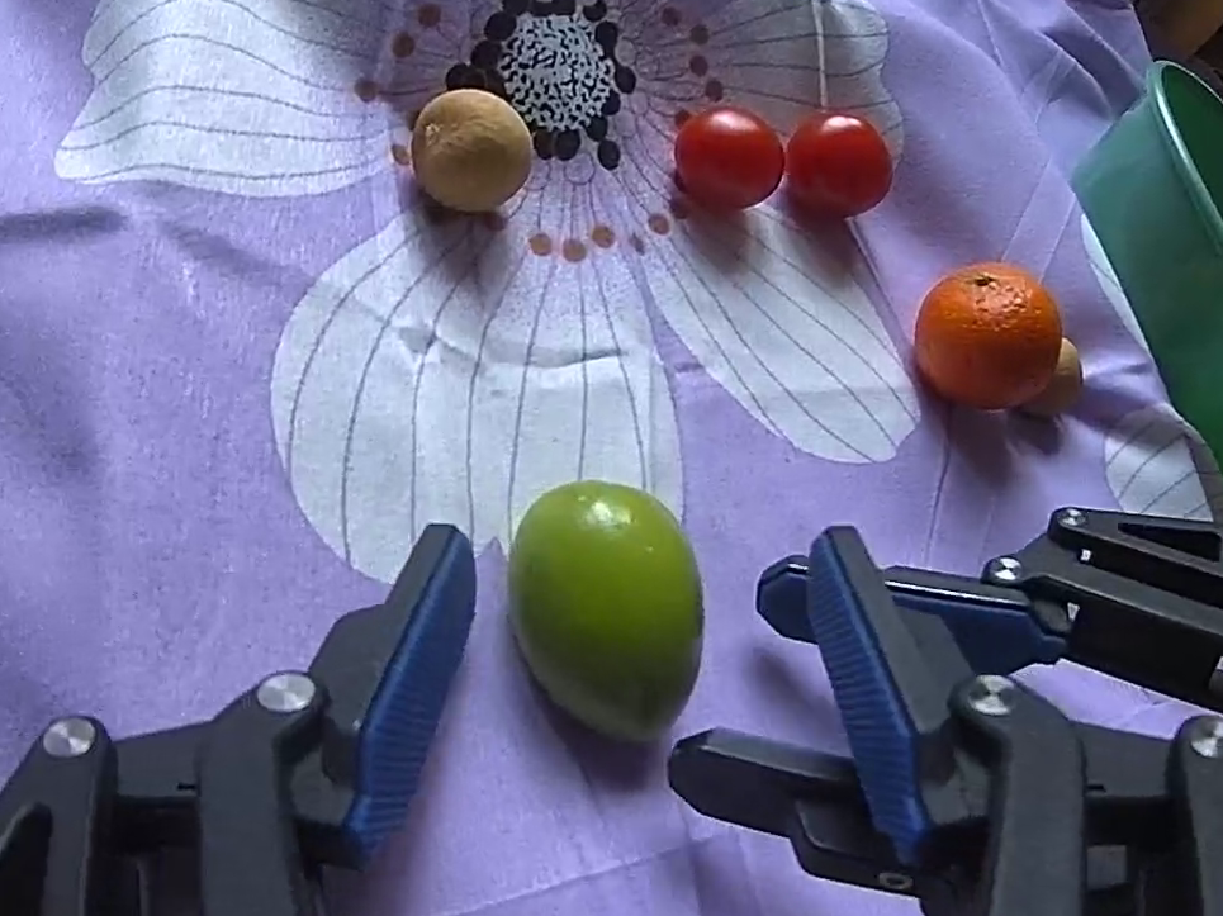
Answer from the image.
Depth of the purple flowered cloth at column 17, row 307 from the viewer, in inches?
The camera is 3.7in from the purple flowered cloth at column 17, row 307.

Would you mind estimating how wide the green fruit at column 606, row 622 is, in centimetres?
The green fruit at column 606, row 622: about 3.2cm.

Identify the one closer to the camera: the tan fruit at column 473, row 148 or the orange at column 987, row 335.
The tan fruit is closer.

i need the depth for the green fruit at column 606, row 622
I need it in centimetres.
It's roughly 11.5cm from the lens.

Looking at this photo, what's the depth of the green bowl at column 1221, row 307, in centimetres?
20.7cm or so.

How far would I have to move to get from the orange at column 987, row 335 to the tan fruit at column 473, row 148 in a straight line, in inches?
About 5.3in apart.

